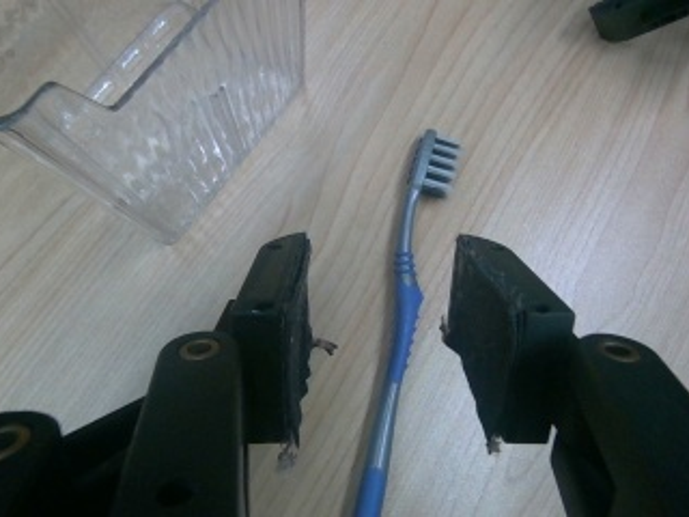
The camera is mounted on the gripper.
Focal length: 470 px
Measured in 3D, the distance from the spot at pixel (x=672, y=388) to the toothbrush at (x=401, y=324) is five inches.
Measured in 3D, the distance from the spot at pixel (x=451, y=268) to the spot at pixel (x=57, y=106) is six inches.
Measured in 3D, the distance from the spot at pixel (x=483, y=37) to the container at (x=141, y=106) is seven inches.
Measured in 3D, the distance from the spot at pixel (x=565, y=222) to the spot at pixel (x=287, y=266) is six inches.
